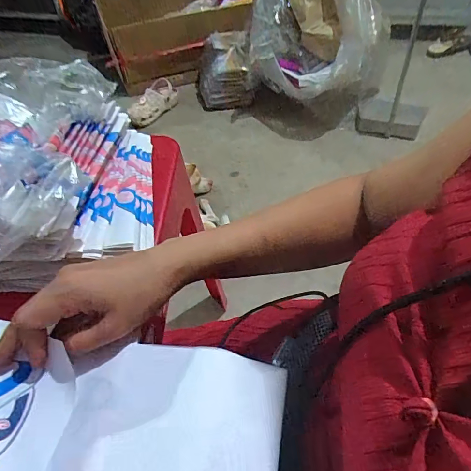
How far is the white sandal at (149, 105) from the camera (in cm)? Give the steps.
Edges: (132, 124), (176, 88)
Physical span ~ 22.3 cm
Span in pixels = sqrt((176 - 132)**2 + (124 - 88)**2) = 57 px
Focal length ~ 360 px
Distance from the camera = focal length * physical span / span in pixels = 360 * 22.3 / 57 = 140.8 cm
